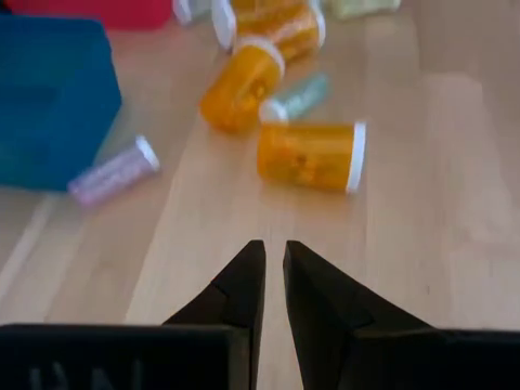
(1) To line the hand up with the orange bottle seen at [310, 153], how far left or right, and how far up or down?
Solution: Right 34 mm, up 5 mm.
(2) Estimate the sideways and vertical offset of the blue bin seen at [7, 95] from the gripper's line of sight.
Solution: Left 231 mm, up 35 mm.
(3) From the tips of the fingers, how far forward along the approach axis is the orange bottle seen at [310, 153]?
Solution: 132 mm.
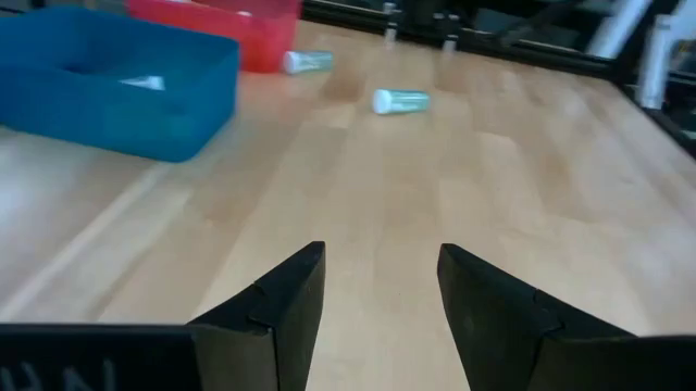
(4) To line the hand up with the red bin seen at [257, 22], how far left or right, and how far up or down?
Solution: Left 121 mm, up 111 mm.
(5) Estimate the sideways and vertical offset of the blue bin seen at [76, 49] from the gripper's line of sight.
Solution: Left 289 mm, up 78 mm.
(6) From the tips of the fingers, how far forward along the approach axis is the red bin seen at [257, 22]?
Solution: 355 mm.
